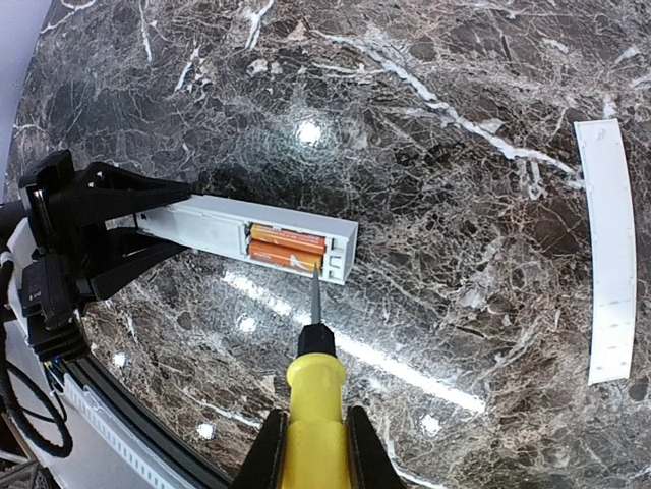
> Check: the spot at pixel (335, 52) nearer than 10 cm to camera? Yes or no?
no
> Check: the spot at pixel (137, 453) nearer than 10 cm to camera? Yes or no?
no
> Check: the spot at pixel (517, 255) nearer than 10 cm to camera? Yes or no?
no
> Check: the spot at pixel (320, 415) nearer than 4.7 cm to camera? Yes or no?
no
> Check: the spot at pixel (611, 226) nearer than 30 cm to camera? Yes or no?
yes
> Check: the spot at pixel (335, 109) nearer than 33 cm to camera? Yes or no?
yes
